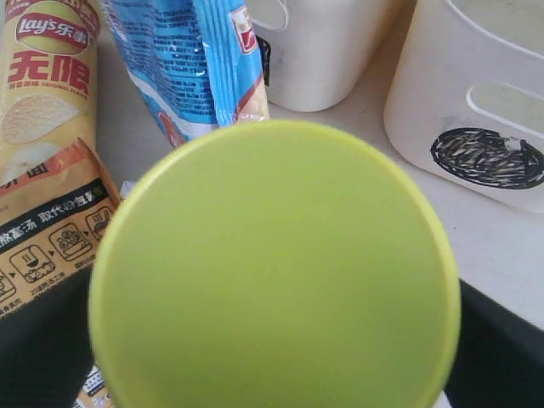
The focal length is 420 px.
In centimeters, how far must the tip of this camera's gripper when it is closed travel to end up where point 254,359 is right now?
4.1

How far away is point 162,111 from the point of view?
0.247m

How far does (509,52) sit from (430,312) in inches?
6.28

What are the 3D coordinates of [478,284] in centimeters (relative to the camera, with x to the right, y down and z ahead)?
(14.1, 6.6, 28.6)

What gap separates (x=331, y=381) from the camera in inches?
3.06

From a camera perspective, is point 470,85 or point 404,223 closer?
point 404,223

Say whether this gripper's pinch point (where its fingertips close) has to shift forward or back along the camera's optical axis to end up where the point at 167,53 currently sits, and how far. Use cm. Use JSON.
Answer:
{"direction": "forward", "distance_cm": 7.6}

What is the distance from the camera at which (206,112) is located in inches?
8.17

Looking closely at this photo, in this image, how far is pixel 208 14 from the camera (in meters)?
0.172

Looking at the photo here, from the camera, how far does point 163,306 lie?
80 mm

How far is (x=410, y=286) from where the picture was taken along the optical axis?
81 mm

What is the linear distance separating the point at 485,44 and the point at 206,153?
16.6cm

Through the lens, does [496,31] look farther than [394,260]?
Yes

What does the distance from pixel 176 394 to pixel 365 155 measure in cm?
5.8

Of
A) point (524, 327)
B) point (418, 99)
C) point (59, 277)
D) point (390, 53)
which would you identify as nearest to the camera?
point (524, 327)

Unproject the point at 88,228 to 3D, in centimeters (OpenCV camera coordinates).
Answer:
(-9.6, 2.2, 22.4)

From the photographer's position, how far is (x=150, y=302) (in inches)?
3.16

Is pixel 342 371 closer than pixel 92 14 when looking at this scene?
Yes

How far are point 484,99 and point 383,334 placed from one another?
0.218 m

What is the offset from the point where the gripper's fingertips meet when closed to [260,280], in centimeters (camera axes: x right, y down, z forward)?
(-0.1, -1.3, -3.7)

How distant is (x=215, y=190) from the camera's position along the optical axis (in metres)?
0.086

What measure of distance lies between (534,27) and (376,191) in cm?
38.9

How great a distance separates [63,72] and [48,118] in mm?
40

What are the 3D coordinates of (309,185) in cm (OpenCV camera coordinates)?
(0.8, 0.0, 8.6)

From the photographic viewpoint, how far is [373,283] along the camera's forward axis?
0.083 m

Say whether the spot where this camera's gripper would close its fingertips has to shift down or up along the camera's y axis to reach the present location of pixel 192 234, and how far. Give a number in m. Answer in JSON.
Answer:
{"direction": "up", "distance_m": 0.022}

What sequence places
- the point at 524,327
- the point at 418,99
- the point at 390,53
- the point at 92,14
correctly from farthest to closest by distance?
the point at 390,53, the point at 92,14, the point at 418,99, the point at 524,327
